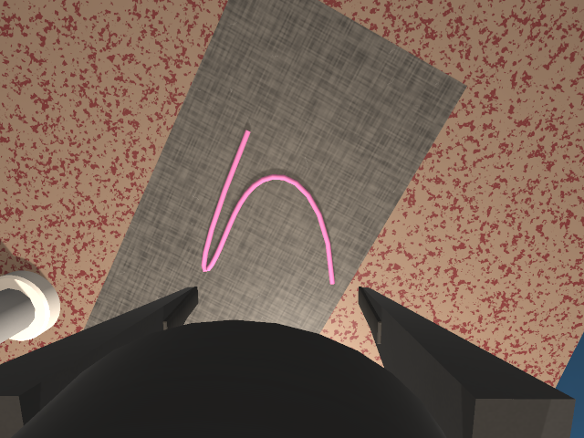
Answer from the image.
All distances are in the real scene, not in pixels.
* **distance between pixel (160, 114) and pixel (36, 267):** 26.2 cm
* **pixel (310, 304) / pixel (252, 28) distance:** 33.8 cm
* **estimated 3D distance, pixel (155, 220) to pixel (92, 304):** 14.8 cm
